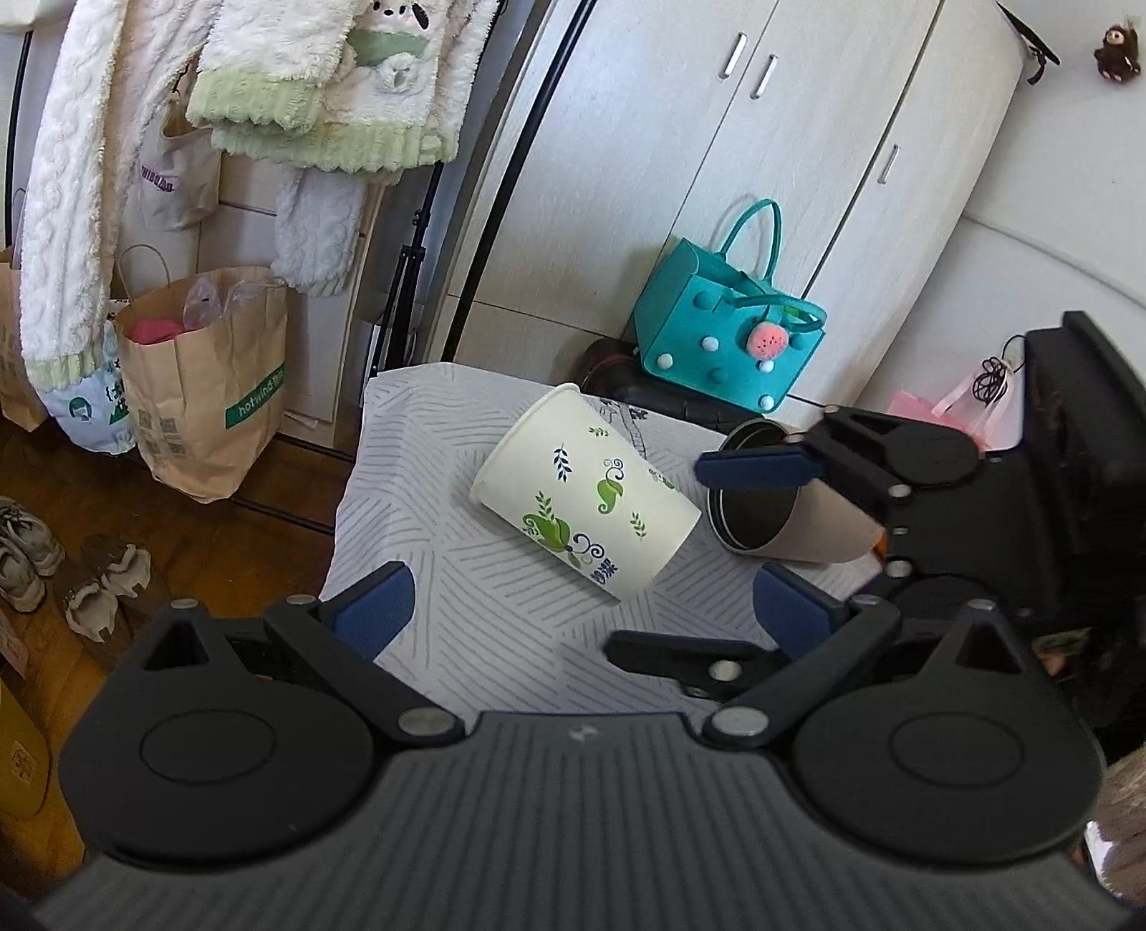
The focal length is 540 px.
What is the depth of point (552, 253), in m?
0.910
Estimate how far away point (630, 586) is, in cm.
21.1
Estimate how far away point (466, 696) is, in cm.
16.5
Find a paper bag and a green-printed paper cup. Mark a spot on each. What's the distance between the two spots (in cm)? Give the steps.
Paper bag: pixel (205, 392), depth ≈ 66.0 cm
Green-printed paper cup: pixel (563, 476), depth ≈ 20.8 cm
Offset in the image plane ≈ 56.5 cm
Depth offset = 66.0 - 20.8 = 45.2 cm
Distance = √(offset in the image plane² + depth offset²) = √(56.5² + 45.2²) = 72.4 cm
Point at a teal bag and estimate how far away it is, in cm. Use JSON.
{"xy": [698, 315], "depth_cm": 82.4}
